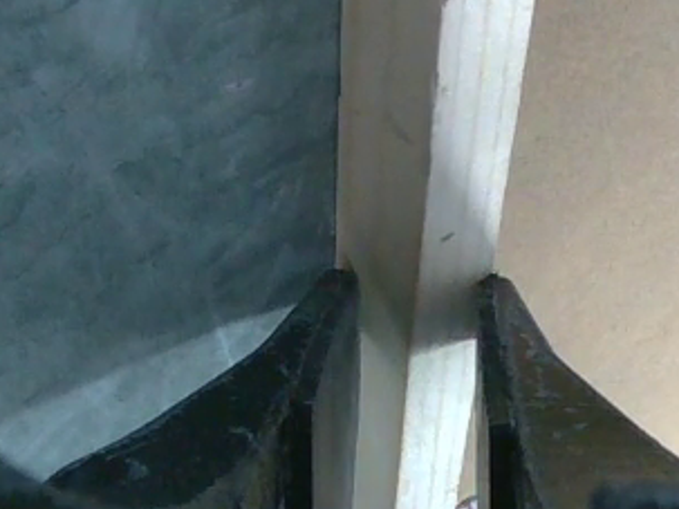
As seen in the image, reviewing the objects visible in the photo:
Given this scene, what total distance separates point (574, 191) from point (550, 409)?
0.09m

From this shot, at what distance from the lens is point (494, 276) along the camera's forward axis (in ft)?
0.46

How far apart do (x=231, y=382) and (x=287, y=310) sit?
56 mm

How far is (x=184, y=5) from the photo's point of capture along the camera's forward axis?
111mm

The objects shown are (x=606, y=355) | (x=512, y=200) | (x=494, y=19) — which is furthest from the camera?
(x=606, y=355)

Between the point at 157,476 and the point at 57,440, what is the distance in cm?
7.1

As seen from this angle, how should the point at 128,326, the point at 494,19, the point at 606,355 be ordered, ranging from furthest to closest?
the point at 606,355
the point at 128,326
the point at 494,19

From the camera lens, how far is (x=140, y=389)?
0.15m

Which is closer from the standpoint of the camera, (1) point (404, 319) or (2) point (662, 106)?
(1) point (404, 319)

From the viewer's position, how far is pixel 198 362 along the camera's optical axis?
14.9cm

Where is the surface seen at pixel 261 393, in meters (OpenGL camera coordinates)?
(-0.007, -0.013, -0.098)

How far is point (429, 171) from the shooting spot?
12.1cm

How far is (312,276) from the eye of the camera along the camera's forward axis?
0.15 m

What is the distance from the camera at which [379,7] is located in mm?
116

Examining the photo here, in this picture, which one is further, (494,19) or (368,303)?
(368,303)

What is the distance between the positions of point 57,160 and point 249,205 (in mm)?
29

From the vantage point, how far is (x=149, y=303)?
0.14m

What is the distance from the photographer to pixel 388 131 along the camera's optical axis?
12.4cm

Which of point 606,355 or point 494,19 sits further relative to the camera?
point 606,355

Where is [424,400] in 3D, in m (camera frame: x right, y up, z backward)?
(0.009, -0.014, -0.095)

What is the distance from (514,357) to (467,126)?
31mm

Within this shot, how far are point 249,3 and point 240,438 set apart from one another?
54mm

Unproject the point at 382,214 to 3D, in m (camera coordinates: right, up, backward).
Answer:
(0.006, 0.006, -0.133)
